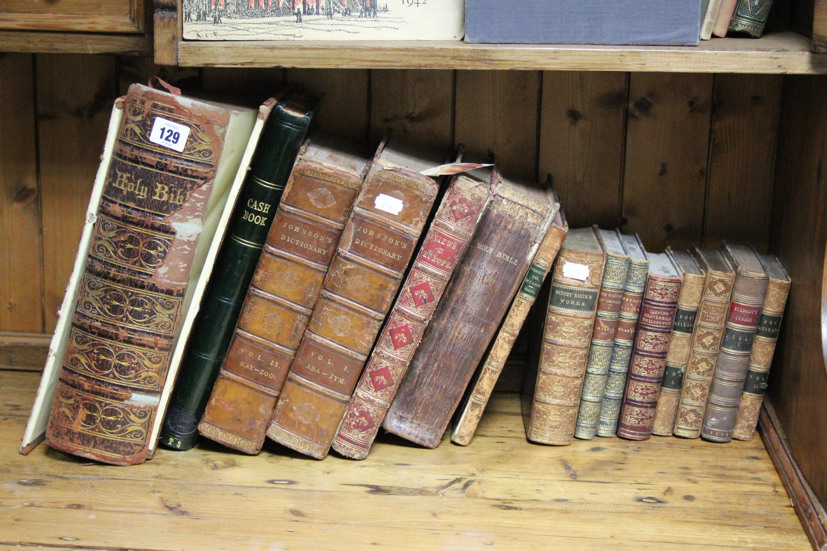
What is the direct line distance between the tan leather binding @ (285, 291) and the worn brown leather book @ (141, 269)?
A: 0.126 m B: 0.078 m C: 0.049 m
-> A: 0.126 m
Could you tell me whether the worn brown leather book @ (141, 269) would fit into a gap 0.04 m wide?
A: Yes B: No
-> B: No
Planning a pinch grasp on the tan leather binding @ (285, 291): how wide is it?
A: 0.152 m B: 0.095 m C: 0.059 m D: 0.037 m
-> C: 0.059 m
